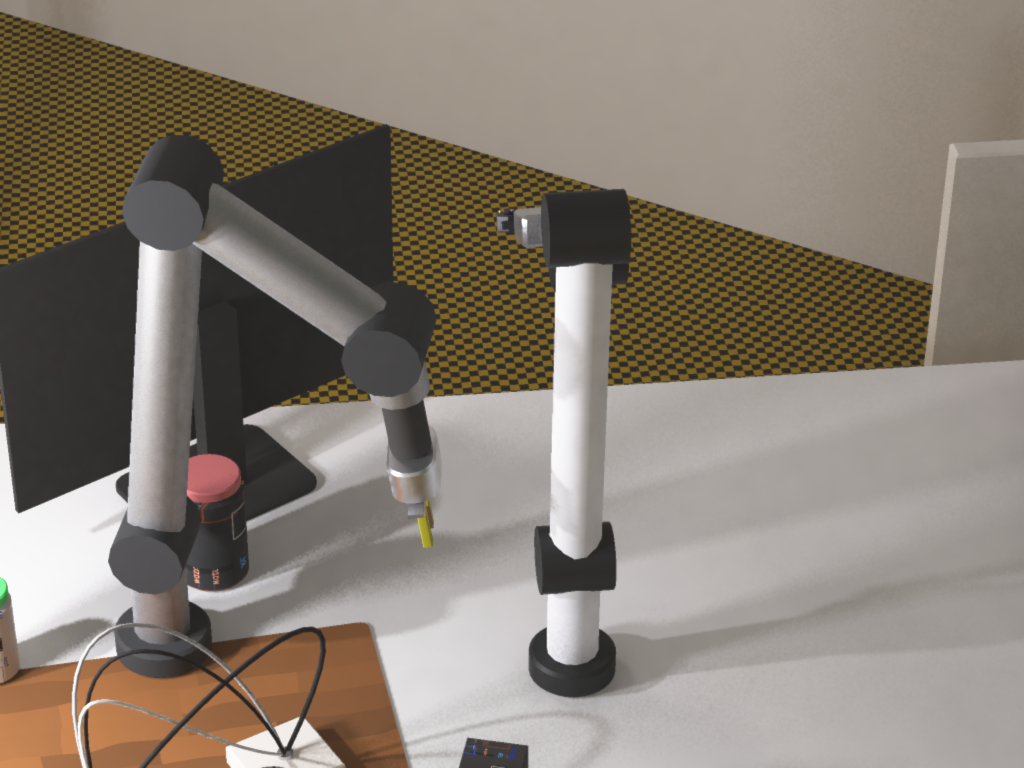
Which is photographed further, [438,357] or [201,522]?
[438,357]

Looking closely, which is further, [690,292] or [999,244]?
[690,292]

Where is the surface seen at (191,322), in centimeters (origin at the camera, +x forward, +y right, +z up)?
(301.1, -34.7, 6.7)

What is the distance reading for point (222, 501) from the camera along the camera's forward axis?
3328 mm

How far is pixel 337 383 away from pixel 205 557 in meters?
1.464

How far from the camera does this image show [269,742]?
314.5 cm

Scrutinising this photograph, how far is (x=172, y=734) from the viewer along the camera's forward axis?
2967mm

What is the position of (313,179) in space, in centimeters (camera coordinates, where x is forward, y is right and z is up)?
(341.8, -24.4, 25.1)

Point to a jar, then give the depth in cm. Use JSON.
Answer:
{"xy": [218, 524], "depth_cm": 333.9}

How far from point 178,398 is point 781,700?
792mm

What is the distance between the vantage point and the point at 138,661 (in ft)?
10.689

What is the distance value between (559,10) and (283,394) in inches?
70.82

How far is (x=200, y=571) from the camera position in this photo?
3.380 metres

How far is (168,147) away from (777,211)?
2399mm

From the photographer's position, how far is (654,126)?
5204 mm

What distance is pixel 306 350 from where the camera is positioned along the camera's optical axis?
3.552m

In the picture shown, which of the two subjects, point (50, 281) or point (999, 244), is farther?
point (999, 244)

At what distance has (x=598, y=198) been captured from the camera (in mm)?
2894
